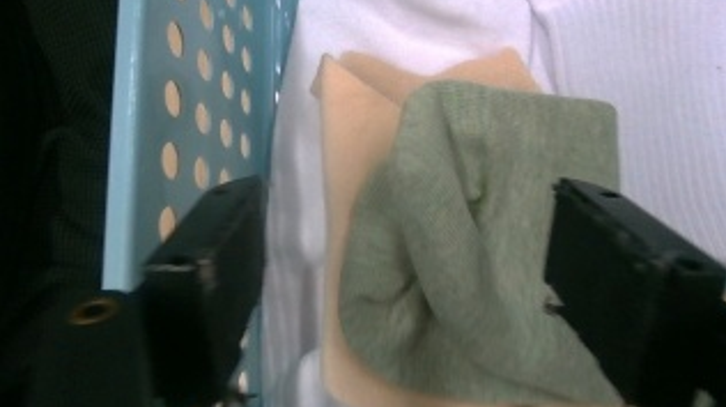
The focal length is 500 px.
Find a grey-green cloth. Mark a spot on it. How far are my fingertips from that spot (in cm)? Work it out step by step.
Where the fingertips would meet: at (397, 219), depth ≈ 11.2 cm
Grey-green cloth: at (449, 325), depth ≈ 12.6 cm
Ahead = object depth - fingertip depth = 12.6 - 11.2 = 1.4 cm
Right of the fingertips ≈ 1.4 cm
Down from the fingertips ≈ 2.7 cm
Total distance = √(ahead² + right² + down²) = √(1.4² + 1.4² + 2.7²) = 3.3 cm
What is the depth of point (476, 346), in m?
0.12
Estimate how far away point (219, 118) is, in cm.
14.3
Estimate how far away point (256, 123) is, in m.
0.17
